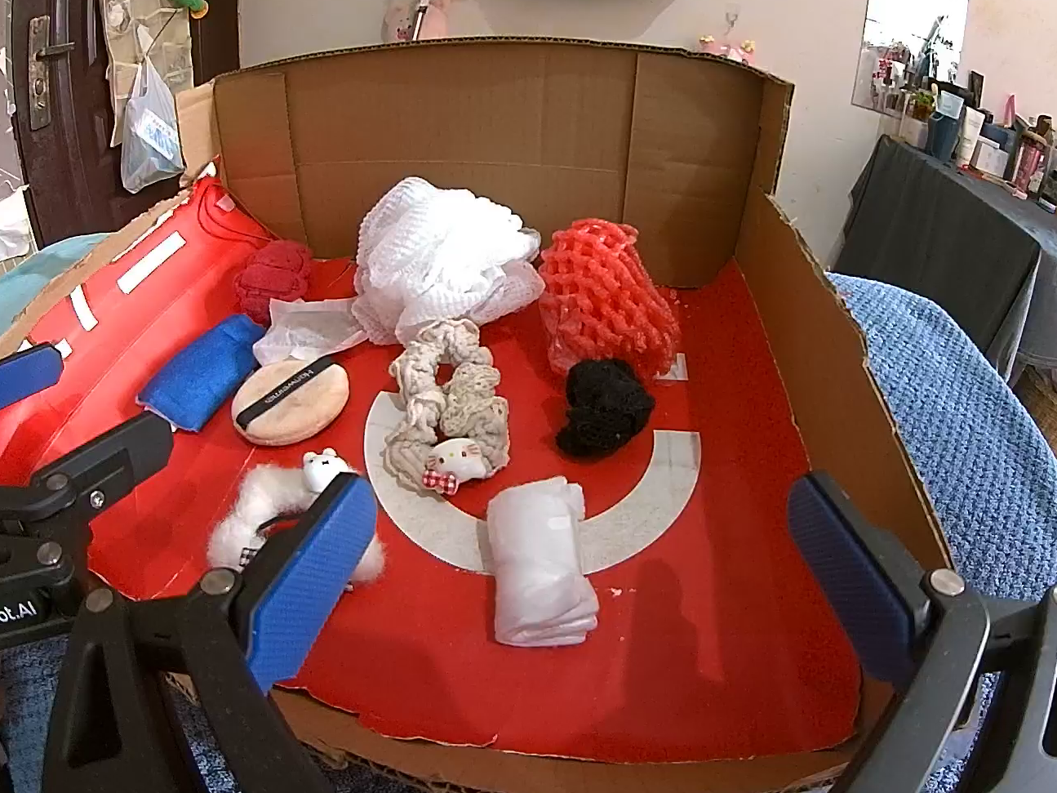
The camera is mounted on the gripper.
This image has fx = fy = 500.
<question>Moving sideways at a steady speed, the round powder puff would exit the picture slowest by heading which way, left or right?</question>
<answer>right</answer>
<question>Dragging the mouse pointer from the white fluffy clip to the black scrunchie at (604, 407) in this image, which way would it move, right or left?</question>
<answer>right</answer>
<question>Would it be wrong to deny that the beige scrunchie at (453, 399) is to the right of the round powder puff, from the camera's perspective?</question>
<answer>yes</answer>
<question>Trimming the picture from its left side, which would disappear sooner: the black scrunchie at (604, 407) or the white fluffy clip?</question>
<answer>the white fluffy clip</answer>
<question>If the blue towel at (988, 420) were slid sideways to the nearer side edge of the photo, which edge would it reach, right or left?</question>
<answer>right</answer>
